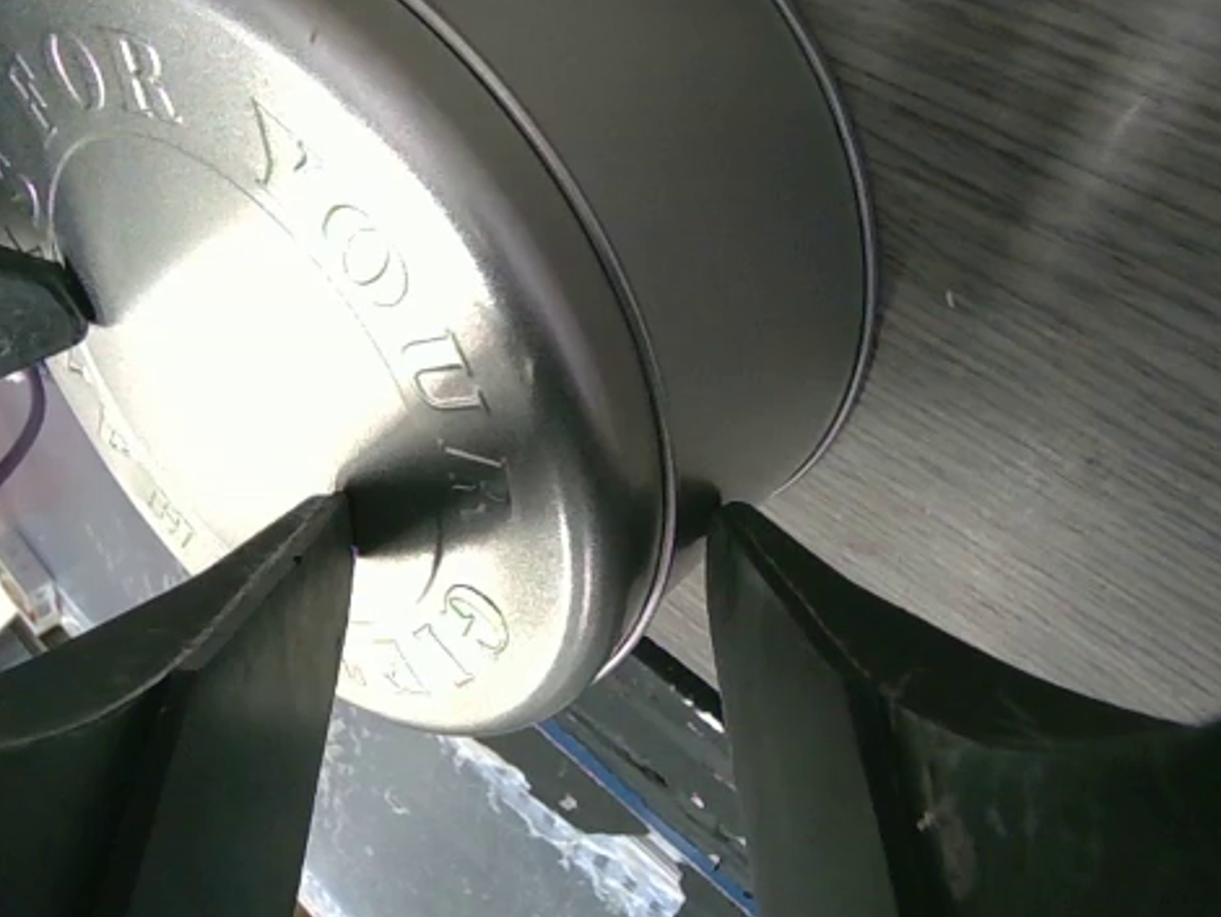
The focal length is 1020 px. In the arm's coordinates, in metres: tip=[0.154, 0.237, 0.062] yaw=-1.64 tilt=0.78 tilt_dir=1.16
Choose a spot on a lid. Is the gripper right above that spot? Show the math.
Lid: pixel (328, 255)
Spot straight below the gripper: (527, 521)
Error right in the image ≈ -0.015 m
Error up in the image ≈ 0.045 m
Image right, in the arm's axes = (cos(yaw), sin(yaw)) = (cos(-1.64), sin(-1.64)) = (-0.069, -0.998)
Image up, in the arm's axes = (-sin(yaw), cos(yaw)) = (0.998, -0.069)
Move = error right × image right + error up × image up = -0.015 × (-0.069, -0.998) + 0.045 × (0.998, -0.069) = (0.046, 0.012) m
Target = tip + move = (0.154, 0.237) + (0.046, 0.012) = (0.200, 0.249) m
Length of the move = √(0.046² + 0.012²) = 0.048 m
Lined up (within 0.02 m)? 0.048 ≥ 0.02, so no
